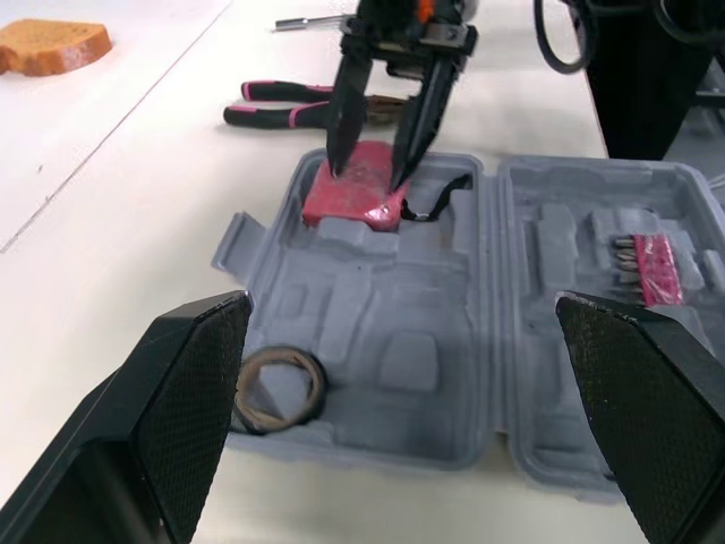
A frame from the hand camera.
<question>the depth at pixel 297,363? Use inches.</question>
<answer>about 8.2in</answer>
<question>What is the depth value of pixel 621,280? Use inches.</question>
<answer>about 9.0in</answer>
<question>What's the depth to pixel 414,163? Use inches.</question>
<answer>about 9.8in</answer>
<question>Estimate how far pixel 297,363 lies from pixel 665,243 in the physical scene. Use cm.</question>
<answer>about 20.0cm</answer>
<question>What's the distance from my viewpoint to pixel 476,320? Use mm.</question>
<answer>about 214mm</answer>
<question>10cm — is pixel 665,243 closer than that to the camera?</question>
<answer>no</answer>
